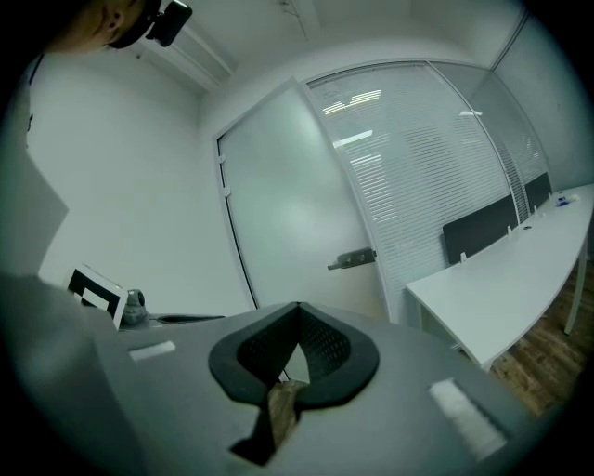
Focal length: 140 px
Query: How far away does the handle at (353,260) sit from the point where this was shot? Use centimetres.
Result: The camera is 73.1 cm from the handle at (353,260).
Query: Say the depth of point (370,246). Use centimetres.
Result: Approximately 70.8 cm.
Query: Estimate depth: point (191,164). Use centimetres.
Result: The camera is 102.7 cm from point (191,164).
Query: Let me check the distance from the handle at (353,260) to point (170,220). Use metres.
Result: About 1.220 m, straight-line.
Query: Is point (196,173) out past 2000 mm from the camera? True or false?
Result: False
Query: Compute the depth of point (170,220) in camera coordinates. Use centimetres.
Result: Looks like 77.9 cm.
